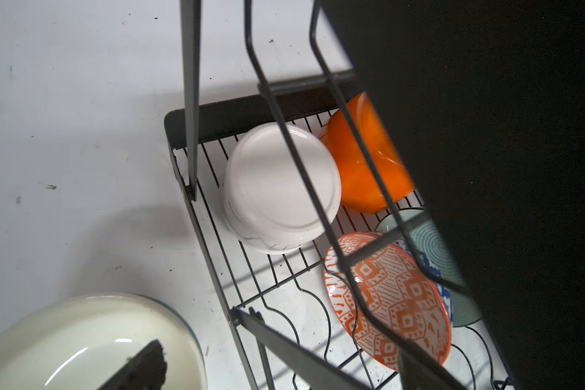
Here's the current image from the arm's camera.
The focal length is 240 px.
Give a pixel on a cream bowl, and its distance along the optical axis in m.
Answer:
(x=46, y=338), 0.132 meters
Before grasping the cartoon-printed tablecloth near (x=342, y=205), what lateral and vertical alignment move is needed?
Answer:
This photo doesn't show any cartoon-printed tablecloth.
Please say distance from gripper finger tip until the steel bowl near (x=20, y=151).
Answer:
I can't tell, because I don't see any steel bowl.
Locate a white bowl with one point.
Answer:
(x=280, y=188)
